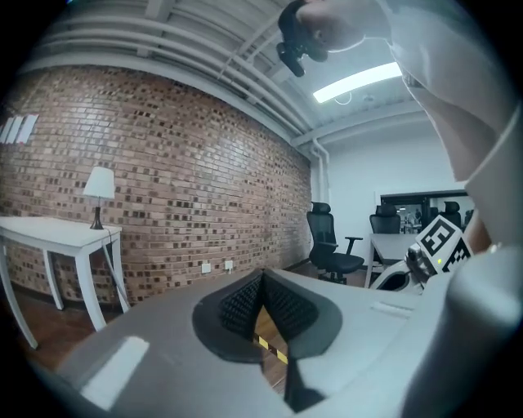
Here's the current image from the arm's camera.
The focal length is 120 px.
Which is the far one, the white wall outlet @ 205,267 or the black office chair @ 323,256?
black office chair
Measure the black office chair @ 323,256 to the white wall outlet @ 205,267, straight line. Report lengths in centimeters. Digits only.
131.6
